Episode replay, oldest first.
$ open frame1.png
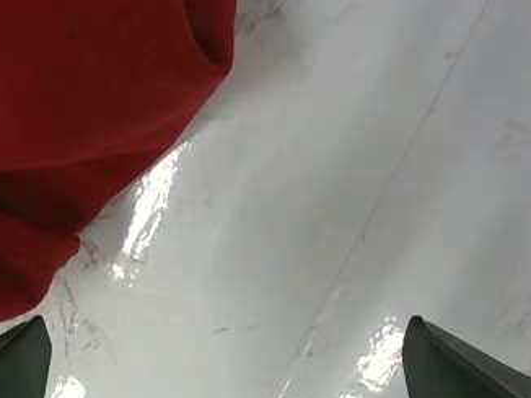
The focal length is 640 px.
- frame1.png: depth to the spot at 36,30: 5.8 in
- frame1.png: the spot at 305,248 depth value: 8.1 in
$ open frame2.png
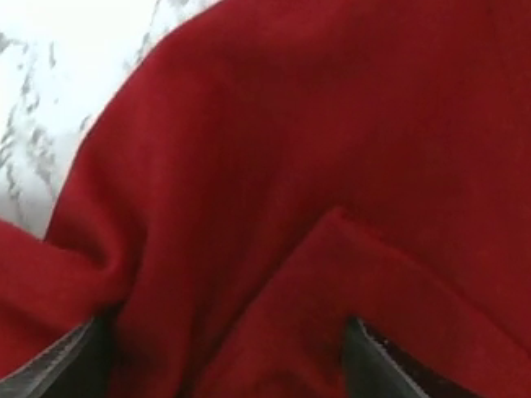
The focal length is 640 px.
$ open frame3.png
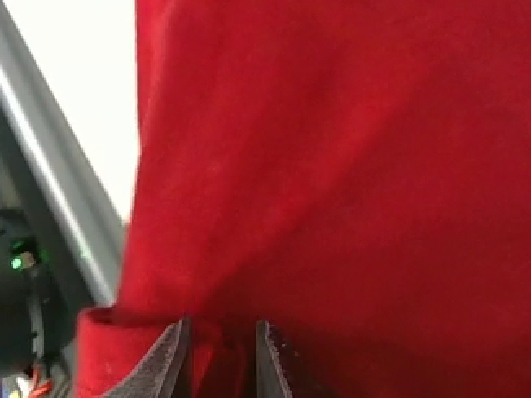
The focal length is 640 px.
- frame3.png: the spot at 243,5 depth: 5.4 in
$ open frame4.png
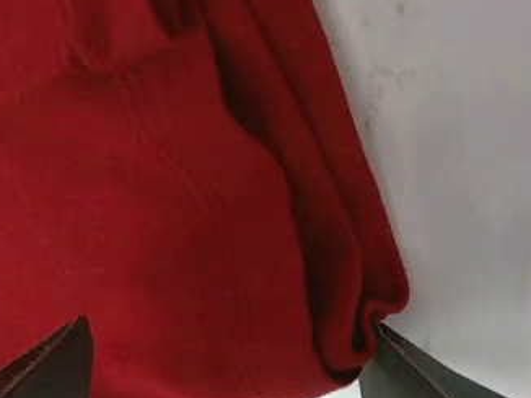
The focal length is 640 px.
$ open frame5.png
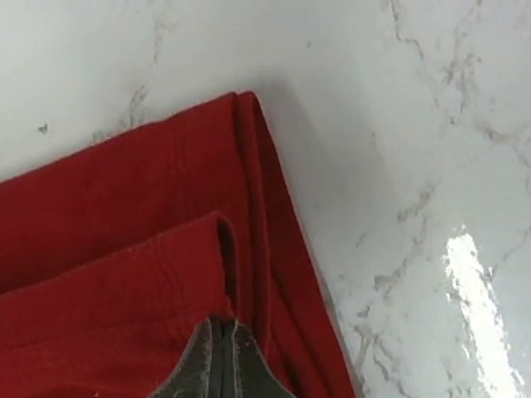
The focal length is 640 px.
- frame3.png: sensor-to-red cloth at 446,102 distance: 4.4 in
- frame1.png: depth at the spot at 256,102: 7.9 in
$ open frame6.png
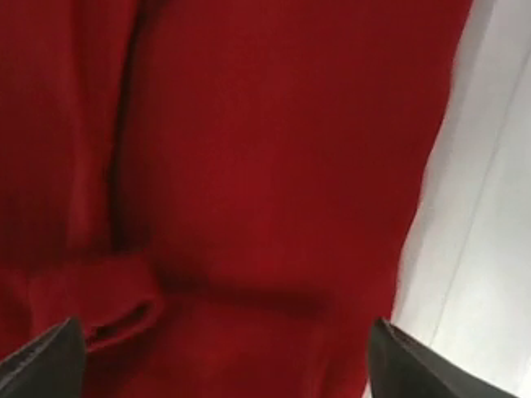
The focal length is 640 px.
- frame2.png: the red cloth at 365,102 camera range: 5.6 in
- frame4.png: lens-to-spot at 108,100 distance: 5.7 in
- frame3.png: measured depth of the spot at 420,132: 4.6 in
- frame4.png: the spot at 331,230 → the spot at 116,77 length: 2.3 in
